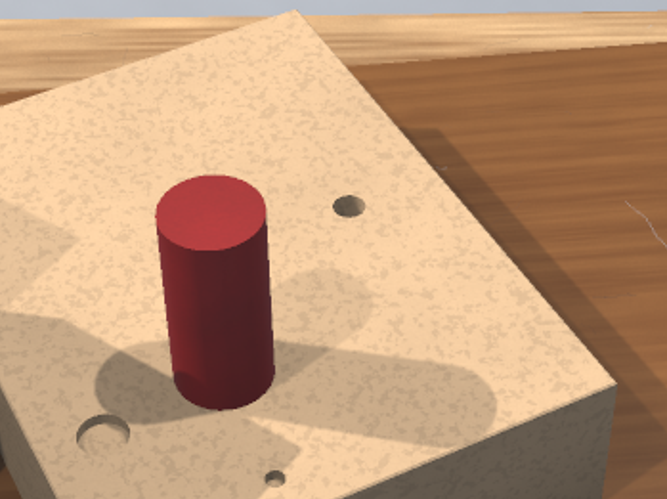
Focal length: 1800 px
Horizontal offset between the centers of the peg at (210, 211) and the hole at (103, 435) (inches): 1.3
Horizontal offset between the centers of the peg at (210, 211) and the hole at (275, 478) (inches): 1.4
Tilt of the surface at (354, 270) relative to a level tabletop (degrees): 0
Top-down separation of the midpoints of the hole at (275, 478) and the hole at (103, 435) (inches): 1.7
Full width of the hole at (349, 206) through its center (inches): 0.3
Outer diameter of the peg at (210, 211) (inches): 1.0
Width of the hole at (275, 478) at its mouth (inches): 0.2
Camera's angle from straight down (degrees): 46
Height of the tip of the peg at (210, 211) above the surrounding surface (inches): 2.1
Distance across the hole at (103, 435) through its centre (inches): 0.5
